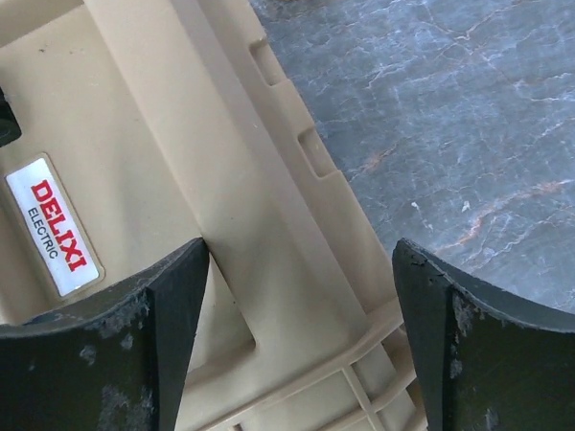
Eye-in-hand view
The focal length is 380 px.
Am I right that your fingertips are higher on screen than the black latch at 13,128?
No.

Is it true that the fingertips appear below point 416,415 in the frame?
No.

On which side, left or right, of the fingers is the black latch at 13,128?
From the hand's current position, the black latch at 13,128 is to the left.

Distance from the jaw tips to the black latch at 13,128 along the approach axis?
Along where the gripper points, the separation between its tips and the black latch at 13,128 is 4.7 centimetres.

